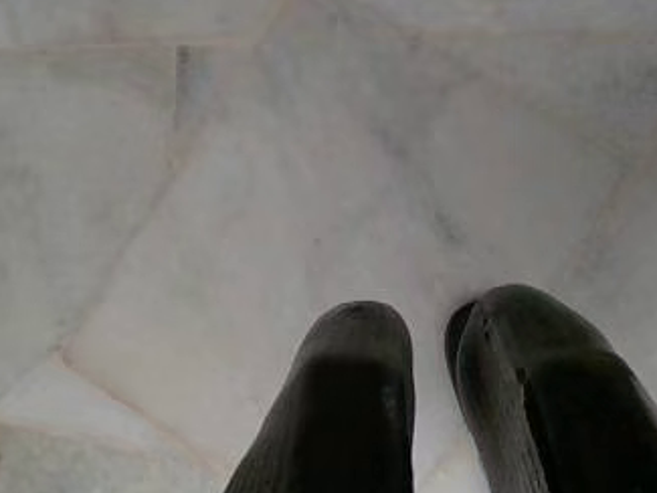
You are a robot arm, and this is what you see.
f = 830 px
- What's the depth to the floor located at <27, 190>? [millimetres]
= 748
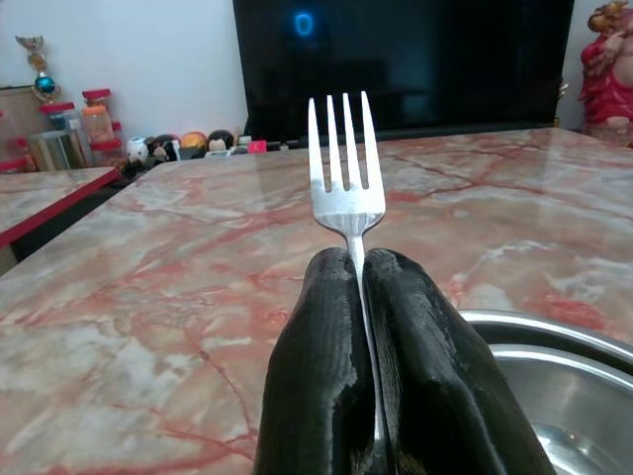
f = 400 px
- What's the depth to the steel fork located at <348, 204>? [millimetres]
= 123
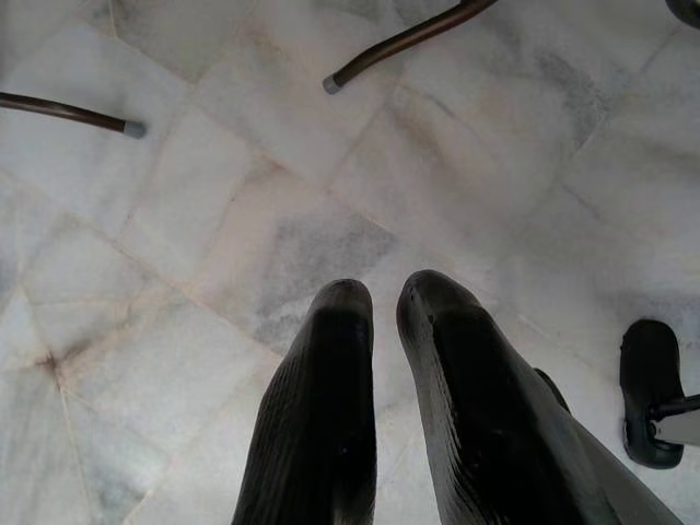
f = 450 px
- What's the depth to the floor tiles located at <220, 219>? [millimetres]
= 712
